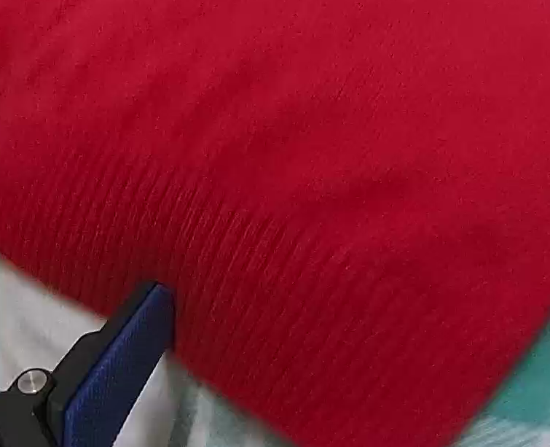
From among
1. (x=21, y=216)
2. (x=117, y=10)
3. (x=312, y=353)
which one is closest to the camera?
(x=312, y=353)

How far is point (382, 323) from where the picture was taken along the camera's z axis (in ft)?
0.327

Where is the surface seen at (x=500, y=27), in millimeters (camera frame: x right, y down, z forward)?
(81, -71, 138)

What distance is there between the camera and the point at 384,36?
13.4 centimetres

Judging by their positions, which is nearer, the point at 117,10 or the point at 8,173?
the point at 8,173

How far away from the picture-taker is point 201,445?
0.112 m

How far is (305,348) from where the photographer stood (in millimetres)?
102

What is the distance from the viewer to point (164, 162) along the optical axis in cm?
11.9

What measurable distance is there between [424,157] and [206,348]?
7.5cm

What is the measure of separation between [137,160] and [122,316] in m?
0.044

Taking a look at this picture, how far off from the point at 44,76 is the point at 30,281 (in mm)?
68

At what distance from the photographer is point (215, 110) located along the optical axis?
0.124 metres

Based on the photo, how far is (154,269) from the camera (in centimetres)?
11.4

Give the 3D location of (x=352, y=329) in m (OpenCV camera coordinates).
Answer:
(0.017, 0.025, 0.101)

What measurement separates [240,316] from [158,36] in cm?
9.4

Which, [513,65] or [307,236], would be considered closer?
[307,236]

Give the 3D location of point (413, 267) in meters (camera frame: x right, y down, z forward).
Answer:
(0.032, 0.011, 0.103)

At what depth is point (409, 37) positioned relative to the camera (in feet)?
0.440

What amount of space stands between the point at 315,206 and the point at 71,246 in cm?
6.9

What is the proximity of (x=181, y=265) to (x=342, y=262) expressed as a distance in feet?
0.132

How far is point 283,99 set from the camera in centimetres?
12.3

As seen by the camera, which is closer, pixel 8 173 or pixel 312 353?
pixel 312 353

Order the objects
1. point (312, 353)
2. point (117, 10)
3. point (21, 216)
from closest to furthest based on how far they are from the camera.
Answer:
point (312, 353) < point (21, 216) < point (117, 10)
